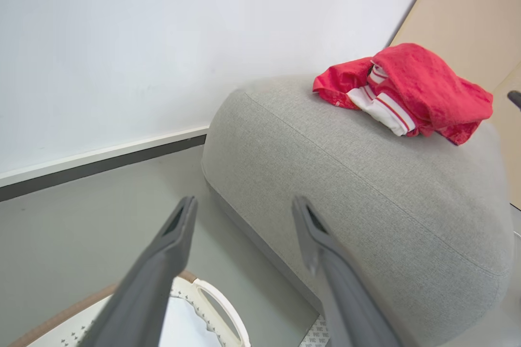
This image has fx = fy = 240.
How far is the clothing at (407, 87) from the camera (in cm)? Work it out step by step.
Physical span ~ 12.6 cm
Edges: (388, 126), (426, 49)
Span in pixels = sqrt((426 - 388)**2 + (126 - 49)**2) = 86 px
Depth = focal length * physical span / span in pixels = 240 * 12.6 / 86 = 35.2 cm
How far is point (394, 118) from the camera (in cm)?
37.0
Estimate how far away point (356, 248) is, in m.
0.343
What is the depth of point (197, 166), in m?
0.751
